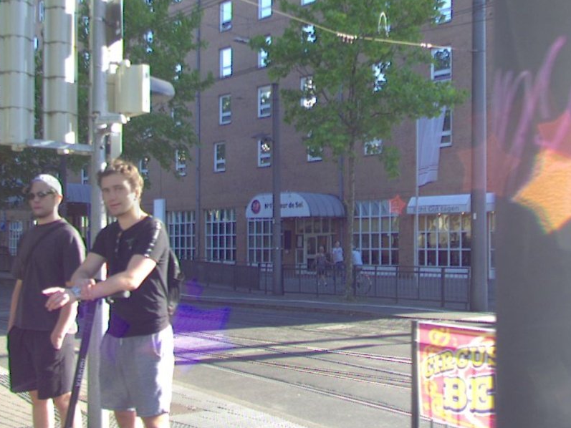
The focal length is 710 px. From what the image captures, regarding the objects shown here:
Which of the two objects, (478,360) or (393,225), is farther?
(393,225)

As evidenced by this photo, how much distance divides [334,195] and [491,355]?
26930mm

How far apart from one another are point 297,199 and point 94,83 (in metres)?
29.3

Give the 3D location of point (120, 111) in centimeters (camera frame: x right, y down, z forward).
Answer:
(-119, -72, 523)

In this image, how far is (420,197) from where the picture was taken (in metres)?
33.3

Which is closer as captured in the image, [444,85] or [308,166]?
[444,85]

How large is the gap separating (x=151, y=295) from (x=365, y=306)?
13.7 metres

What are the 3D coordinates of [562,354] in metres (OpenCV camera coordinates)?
(3.94, 1.95, 10.08)

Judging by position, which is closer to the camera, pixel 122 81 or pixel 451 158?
pixel 122 81

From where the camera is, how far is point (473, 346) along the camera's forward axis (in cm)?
1083

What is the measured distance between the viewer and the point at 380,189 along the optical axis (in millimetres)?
34784

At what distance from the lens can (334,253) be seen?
100 feet

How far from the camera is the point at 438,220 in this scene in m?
32.8

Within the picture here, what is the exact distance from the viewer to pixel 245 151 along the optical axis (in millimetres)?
41647

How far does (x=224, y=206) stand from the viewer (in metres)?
42.8

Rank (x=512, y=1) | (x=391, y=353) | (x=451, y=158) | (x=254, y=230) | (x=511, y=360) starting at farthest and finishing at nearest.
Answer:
(x=254, y=230), (x=451, y=158), (x=391, y=353), (x=511, y=360), (x=512, y=1)

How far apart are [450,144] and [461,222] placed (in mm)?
3416

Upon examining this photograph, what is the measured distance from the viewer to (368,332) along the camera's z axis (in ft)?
41.9

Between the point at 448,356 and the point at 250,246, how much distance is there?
32.3 m

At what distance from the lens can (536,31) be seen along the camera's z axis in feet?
5.71

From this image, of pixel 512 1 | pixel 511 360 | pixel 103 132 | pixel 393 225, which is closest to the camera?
pixel 512 1

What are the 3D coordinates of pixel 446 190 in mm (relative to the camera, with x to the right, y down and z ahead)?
(7282, -1014, 32263)

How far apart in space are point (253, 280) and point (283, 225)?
54.8 ft
